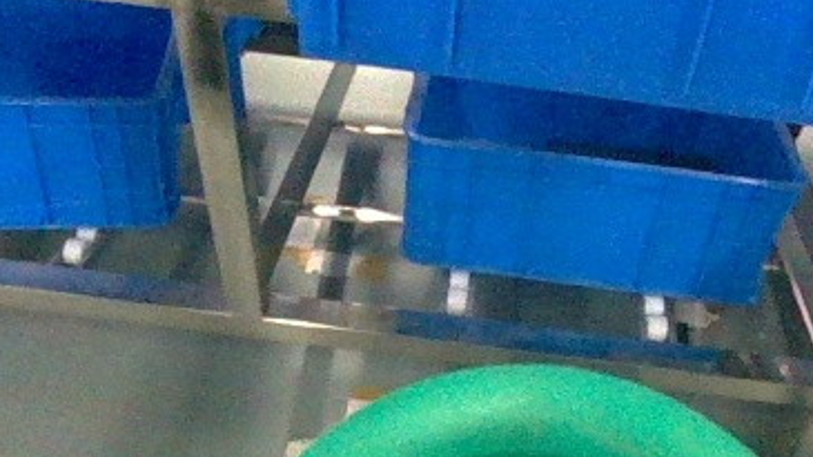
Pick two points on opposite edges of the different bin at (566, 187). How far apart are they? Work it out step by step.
True size ~ 40.7 cm
Opposite edges: (408, 167), (784, 216)
Size in pixels = sqrt((784 - 408)**2 + (216 - 167)**2) = 379 px
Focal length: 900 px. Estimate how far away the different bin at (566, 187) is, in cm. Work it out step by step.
Depth = focal length * true size / size in pixels = 900 * 40.7 / 379 = 96.6 cm
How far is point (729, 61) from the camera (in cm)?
50.2
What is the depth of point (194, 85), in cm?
73.7
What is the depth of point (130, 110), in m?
0.948
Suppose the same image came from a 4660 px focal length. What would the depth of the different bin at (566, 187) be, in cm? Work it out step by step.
Depth = focal length * true size / size in pixels = 4660 * 40.7 / 379 = 500.4 cm
